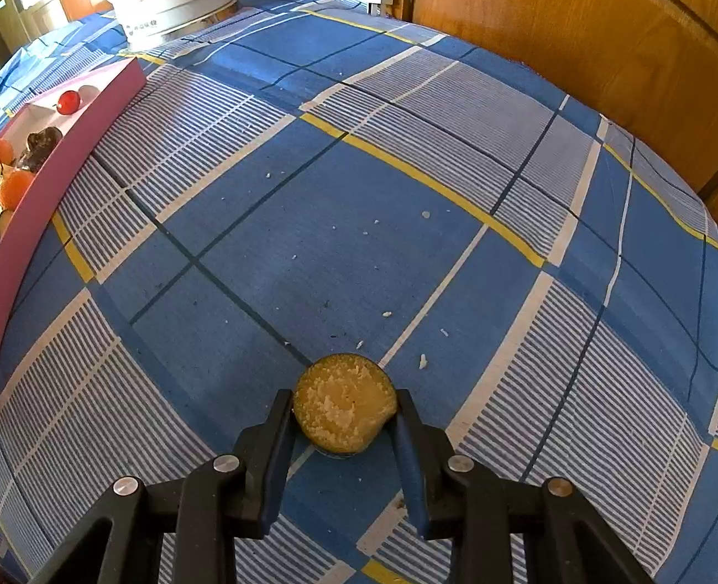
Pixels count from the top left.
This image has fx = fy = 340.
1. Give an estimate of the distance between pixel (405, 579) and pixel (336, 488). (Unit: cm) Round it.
around 5 cm
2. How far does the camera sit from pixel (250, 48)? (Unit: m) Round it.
around 0.23 m
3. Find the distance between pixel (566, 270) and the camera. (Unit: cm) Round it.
around 15 cm
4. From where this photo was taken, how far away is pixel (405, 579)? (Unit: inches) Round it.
around 4 in
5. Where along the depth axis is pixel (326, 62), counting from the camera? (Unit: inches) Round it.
around 9 in
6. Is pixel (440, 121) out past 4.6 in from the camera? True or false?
true
